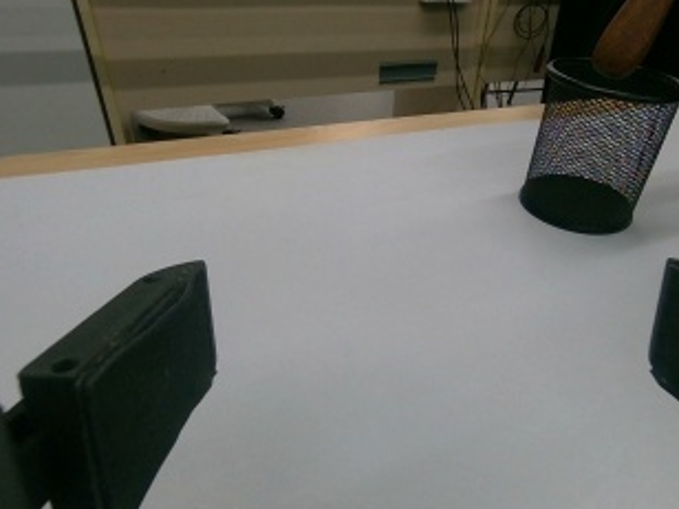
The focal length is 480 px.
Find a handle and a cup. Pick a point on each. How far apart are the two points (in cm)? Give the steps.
Handle: at (627, 38), depth ≈ 31.4 cm
Cup: at (607, 115), depth ≈ 28.8 cm
Difference across the image ≈ 6.4 cm
Depth difference = 31.4 - 28.8 = 2.6 cm
Distance = √(difference across the image² + depth difference²) = √(6.4² + 2.6²) = 6.9 cm
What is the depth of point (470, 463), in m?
0.18
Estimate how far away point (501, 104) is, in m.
1.75
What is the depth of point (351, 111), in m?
2.19
